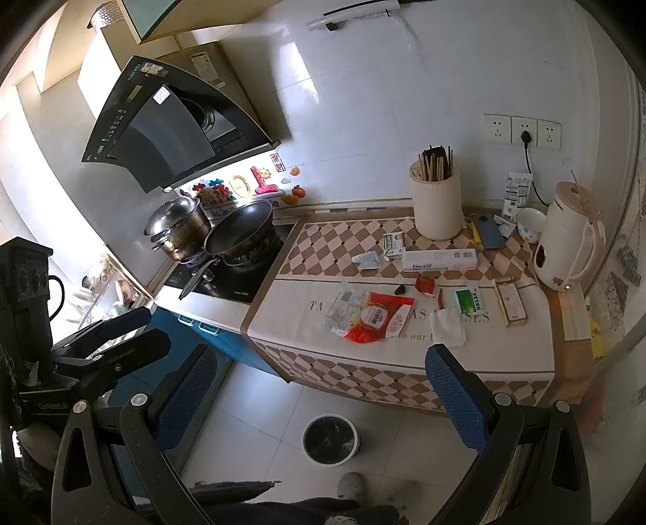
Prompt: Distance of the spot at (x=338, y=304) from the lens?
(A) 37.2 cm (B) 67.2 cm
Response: (B) 67.2 cm

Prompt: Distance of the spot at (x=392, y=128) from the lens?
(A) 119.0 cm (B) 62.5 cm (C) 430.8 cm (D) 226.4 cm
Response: (B) 62.5 cm

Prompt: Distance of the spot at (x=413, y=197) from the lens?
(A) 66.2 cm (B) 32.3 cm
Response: (A) 66.2 cm

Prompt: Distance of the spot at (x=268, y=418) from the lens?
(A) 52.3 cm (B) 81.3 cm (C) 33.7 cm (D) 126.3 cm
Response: (D) 126.3 cm

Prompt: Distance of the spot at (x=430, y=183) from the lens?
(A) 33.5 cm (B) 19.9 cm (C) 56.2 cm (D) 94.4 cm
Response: (C) 56.2 cm

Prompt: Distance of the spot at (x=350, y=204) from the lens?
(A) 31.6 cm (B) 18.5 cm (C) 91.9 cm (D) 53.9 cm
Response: (C) 91.9 cm

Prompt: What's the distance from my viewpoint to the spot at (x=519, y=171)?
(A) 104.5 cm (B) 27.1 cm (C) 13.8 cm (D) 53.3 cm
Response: (D) 53.3 cm

